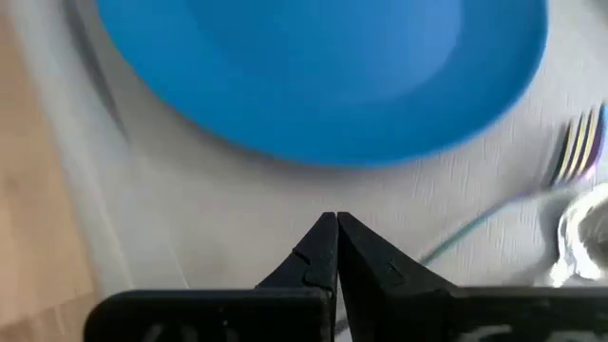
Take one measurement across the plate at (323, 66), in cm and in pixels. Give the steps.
Real size ≈ 18.6 cm
Edges: (145, 83), (529, 83)
Apparent size = 529 - 145 = 384 px
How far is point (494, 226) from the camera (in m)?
0.15
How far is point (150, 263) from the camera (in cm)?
12.9
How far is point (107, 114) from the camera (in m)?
0.15
